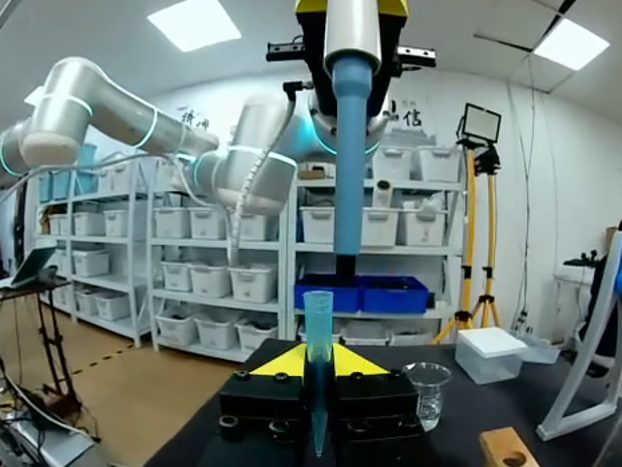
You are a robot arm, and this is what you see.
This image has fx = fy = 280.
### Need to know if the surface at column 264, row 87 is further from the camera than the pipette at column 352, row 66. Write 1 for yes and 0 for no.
1

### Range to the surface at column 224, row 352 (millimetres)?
That's 1931 mm.

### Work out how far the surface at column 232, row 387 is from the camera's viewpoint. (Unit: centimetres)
Maybe 7.7 cm.

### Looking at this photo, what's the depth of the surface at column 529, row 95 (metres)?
That's 1.993 m.

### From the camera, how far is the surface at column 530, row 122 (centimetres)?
200.0 cm from the camera.

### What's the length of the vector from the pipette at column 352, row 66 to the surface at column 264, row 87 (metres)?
They're about 2.747 m apart.

